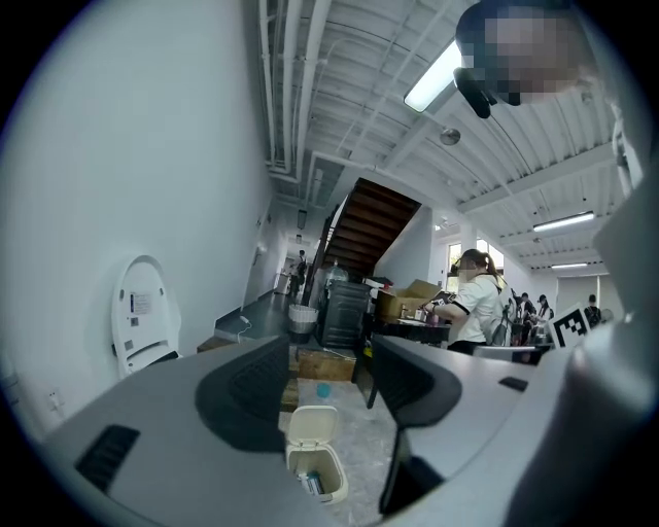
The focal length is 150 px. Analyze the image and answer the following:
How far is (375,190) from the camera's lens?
88.67 inches

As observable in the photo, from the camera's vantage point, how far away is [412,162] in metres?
1.767

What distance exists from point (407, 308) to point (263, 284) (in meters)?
3.178

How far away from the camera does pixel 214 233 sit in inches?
45.72

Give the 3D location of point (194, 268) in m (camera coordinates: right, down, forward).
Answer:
(-1.054, 0.038, 0.960)

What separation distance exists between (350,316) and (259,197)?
208.3cm

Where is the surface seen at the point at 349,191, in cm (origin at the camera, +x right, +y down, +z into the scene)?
(30.2, -120.9, 248.1)

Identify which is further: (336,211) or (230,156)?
(336,211)

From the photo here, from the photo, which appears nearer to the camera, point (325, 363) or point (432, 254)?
point (325, 363)

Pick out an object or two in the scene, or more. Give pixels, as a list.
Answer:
- bin (327, 482)

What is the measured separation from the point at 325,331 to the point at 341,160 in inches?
83.03

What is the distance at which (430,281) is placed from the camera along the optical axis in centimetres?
219.5

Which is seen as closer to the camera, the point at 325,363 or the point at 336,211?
the point at 325,363

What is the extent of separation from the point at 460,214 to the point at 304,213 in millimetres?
3155

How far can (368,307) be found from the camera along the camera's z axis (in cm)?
192.1

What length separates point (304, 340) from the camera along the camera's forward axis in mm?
1703

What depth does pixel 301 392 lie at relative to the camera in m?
1.191

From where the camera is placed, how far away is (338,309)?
1829mm
